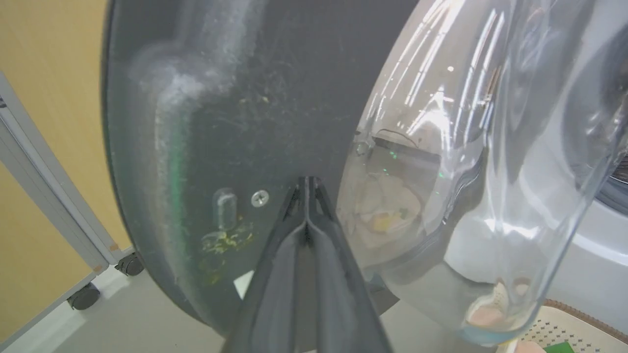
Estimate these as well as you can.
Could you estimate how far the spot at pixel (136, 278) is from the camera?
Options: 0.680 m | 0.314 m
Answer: 0.680 m
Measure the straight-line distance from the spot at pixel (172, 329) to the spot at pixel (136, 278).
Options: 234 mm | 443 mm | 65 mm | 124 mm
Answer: 234 mm
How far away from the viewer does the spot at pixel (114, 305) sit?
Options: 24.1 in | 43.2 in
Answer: 24.1 in
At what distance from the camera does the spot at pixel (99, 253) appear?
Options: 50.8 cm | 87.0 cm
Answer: 50.8 cm
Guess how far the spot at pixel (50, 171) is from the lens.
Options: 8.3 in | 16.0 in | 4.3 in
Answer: 16.0 in
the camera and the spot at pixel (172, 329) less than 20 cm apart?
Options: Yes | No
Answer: No
